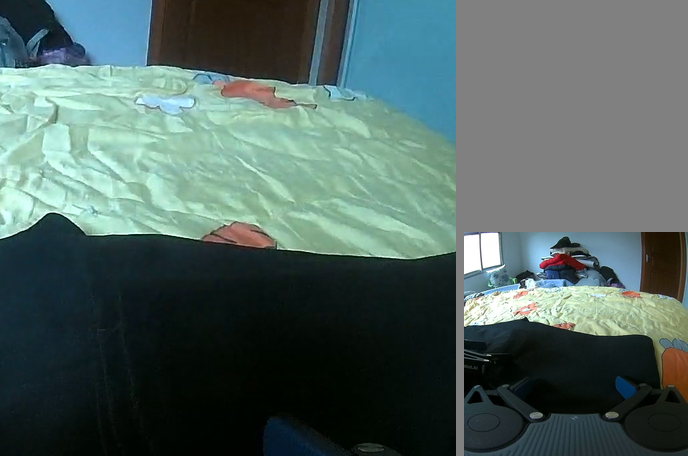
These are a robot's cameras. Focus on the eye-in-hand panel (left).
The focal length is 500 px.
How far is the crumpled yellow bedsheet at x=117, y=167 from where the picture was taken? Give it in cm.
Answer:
34.3
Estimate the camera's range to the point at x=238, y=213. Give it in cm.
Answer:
30.9
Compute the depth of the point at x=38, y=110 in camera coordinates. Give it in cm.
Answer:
44.4
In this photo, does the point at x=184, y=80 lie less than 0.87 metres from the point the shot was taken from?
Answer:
Yes
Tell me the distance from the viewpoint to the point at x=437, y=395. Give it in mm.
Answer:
180
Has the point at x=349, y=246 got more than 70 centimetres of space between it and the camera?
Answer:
No
